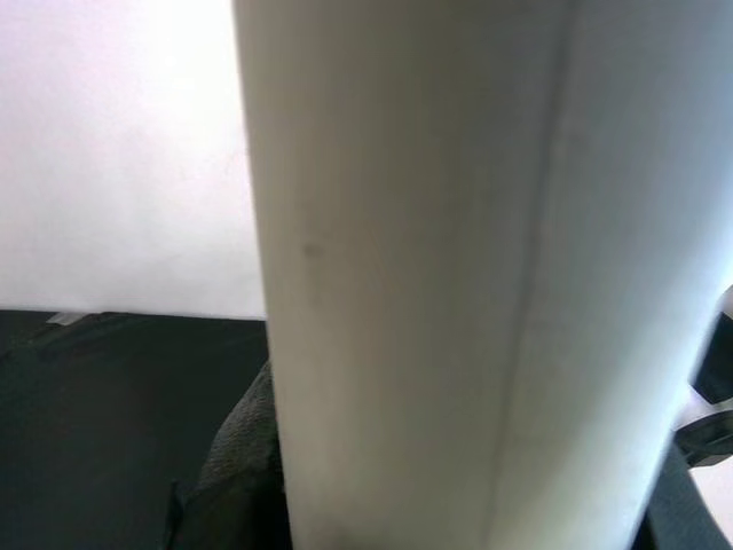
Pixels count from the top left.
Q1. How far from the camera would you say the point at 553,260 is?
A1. 4.7 centimetres.

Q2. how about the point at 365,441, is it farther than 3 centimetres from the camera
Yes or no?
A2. Yes.

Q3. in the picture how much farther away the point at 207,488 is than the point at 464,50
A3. 2.5 centimetres.

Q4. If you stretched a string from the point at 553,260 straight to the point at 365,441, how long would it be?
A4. 3.1 centimetres.

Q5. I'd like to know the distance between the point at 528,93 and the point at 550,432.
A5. 3.8 centimetres.

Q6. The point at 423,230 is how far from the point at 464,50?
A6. 1.6 centimetres.

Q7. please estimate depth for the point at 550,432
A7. 5.5 centimetres.

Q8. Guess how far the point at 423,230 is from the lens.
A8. 4.7 centimetres.

